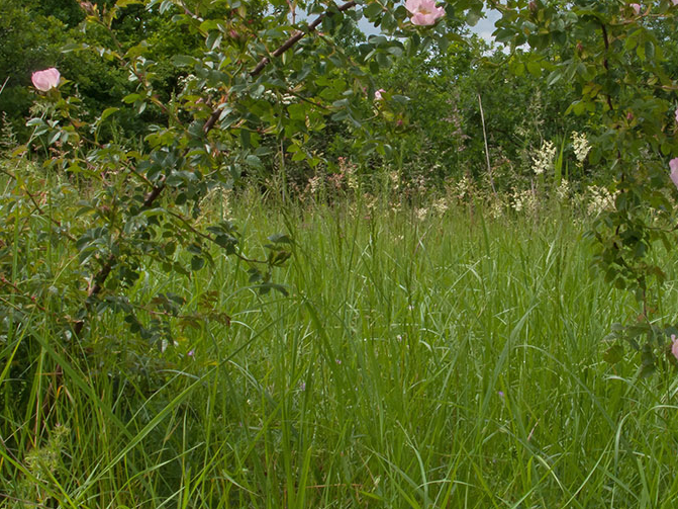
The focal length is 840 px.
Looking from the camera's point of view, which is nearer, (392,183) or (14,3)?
(392,183)

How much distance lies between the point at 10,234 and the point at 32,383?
368 mm

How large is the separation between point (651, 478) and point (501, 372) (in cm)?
37

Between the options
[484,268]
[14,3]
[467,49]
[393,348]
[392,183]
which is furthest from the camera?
[14,3]

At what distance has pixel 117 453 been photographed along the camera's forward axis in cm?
192

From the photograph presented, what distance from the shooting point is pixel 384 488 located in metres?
1.74

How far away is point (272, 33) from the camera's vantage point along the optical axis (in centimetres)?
169

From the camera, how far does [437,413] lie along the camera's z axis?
1.82m

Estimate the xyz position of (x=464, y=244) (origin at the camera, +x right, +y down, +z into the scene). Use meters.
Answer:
(0.50, -0.04, 3.34)

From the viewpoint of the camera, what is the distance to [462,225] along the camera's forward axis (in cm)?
393

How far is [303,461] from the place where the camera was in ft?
5.19

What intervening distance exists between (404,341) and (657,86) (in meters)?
0.84

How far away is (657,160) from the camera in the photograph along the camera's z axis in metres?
1.59

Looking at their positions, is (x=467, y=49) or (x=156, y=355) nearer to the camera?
(x=467, y=49)

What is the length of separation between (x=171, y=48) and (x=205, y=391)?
47.7 ft

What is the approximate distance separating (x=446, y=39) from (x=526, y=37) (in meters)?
0.19

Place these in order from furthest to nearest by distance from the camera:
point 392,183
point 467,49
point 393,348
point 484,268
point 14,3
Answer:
point 14,3, point 392,183, point 484,268, point 393,348, point 467,49

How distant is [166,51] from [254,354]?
15260 millimetres

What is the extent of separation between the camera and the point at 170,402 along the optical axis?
1.88 meters

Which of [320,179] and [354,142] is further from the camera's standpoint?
[320,179]

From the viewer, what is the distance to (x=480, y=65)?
5.67 feet

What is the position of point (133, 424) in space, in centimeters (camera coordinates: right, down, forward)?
(-46, 38, 197)

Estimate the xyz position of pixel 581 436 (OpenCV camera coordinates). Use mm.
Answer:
(528, 393, 1828)
